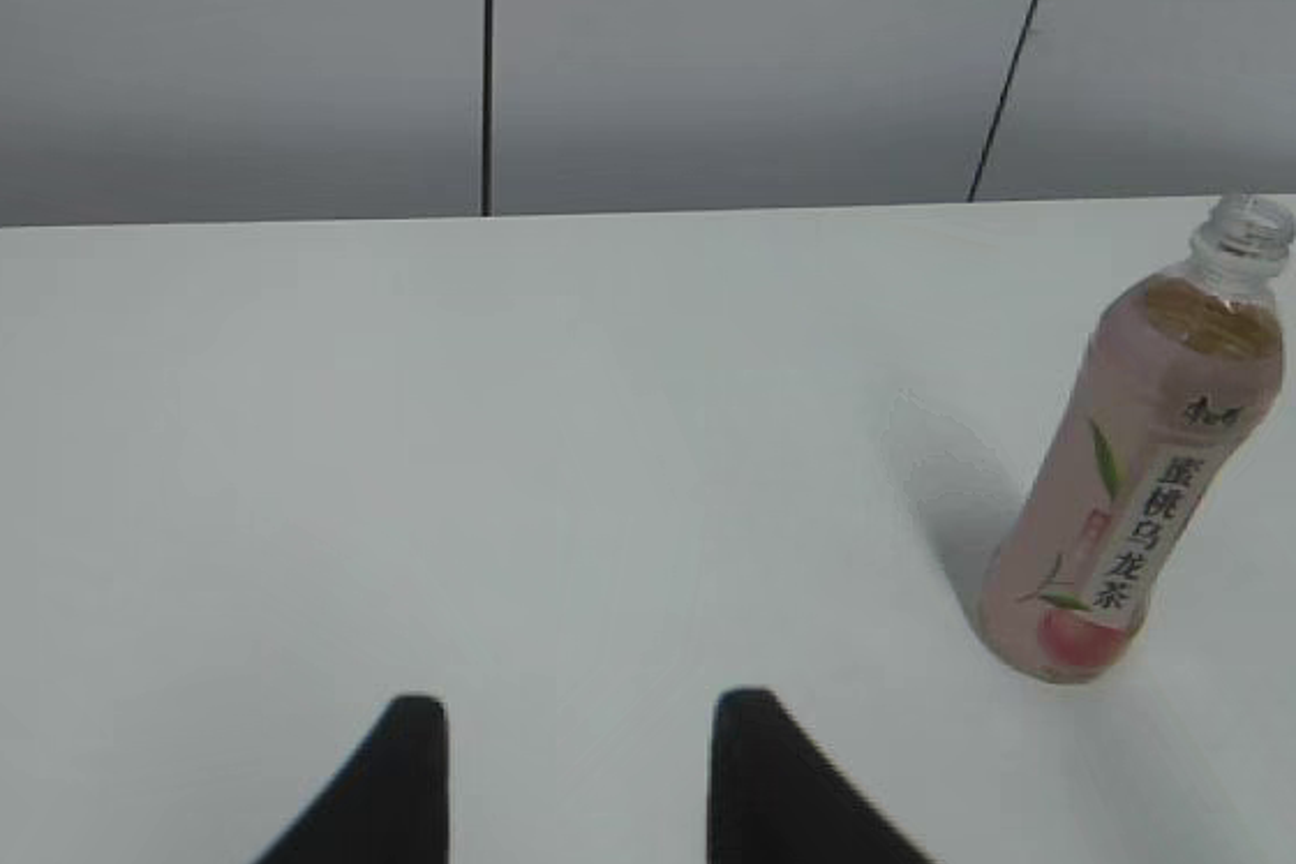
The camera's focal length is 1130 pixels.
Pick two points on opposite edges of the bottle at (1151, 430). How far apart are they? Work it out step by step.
True span ~ 20.7 cm
Edges: (1030, 672), (1267, 199)
Apparent span = sqrt((1267 - 1030)**2 + (672 - 199)**2) = 529 px
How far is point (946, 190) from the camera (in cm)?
88.3
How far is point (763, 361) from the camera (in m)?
0.662
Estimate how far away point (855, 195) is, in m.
0.874
